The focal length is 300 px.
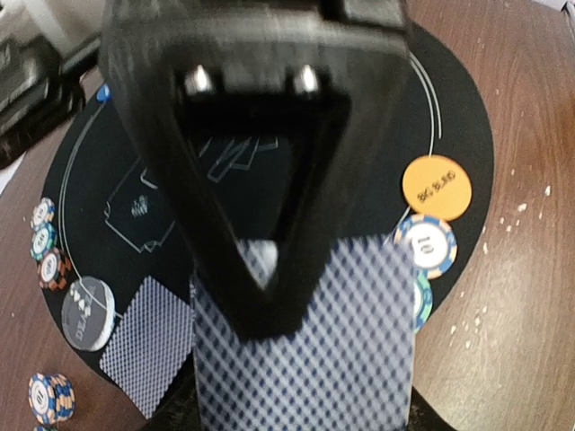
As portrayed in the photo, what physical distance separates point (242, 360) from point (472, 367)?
14.6cm

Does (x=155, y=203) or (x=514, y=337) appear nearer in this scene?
(x=514, y=337)

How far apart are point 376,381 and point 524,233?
173 mm

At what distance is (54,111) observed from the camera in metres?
0.07

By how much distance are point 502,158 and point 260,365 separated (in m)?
0.22

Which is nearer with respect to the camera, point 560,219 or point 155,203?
point 560,219

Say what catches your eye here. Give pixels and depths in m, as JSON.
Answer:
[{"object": "orange disc", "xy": [436, 187], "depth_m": 0.186}]

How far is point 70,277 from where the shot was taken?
219 millimetres

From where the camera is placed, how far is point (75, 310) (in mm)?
197

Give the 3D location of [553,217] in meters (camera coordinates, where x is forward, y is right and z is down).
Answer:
(0.164, 0.187, -0.005)

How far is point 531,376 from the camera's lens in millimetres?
130

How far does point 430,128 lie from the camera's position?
20.9 centimetres

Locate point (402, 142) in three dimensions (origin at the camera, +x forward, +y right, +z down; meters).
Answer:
(0.209, 0.079, -0.061)

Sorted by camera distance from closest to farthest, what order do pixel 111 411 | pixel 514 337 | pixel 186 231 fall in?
pixel 186 231
pixel 514 337
pixel 111 411

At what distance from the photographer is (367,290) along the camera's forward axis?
0.230 feet

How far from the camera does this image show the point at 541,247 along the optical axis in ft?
0.52

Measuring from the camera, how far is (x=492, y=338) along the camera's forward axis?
0.15 metres

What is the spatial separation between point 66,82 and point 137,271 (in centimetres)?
16.8
